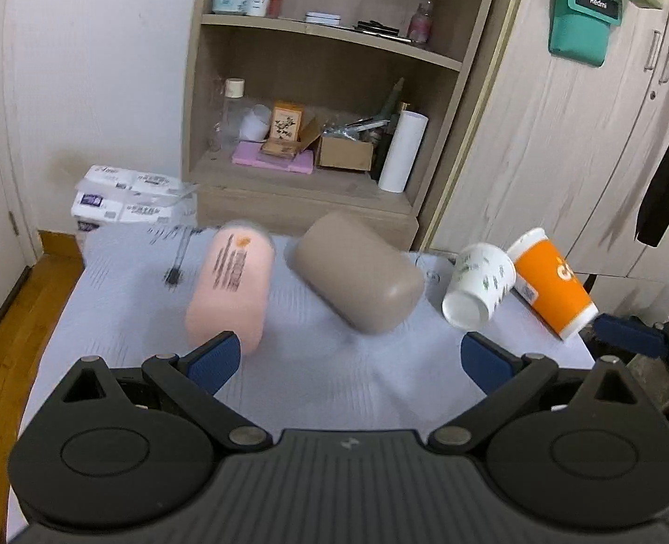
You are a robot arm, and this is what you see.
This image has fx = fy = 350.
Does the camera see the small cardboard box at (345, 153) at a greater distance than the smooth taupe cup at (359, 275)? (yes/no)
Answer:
yes
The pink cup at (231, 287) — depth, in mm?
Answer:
245
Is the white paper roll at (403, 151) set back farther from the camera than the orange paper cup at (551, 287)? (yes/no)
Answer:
yes
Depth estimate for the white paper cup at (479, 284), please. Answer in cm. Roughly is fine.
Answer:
32
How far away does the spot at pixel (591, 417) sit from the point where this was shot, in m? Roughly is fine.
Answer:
0.05
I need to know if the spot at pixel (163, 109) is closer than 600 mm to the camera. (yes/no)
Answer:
no
